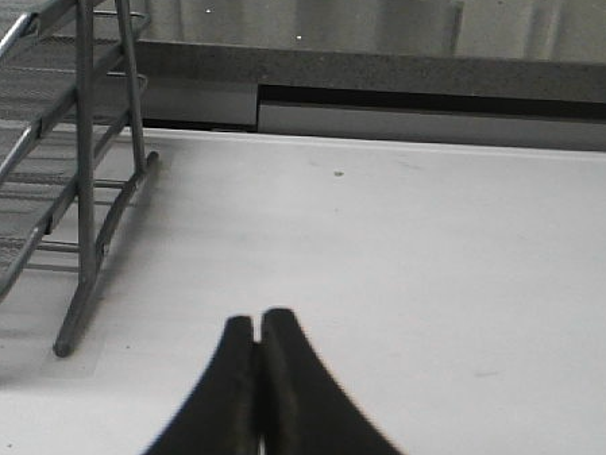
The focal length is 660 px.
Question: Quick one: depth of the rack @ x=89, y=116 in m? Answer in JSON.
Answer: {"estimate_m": 0.393}

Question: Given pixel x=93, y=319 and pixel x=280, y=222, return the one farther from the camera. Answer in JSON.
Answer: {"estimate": "pixel x=280, y=222"}

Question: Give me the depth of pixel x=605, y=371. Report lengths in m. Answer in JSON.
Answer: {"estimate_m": 0.411}

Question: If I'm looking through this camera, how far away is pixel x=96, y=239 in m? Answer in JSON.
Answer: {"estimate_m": 0.453}

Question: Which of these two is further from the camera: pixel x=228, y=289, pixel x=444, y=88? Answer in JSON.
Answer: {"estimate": "pixel x=444, y=88"}

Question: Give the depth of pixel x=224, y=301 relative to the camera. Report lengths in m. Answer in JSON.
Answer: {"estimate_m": 0.440}

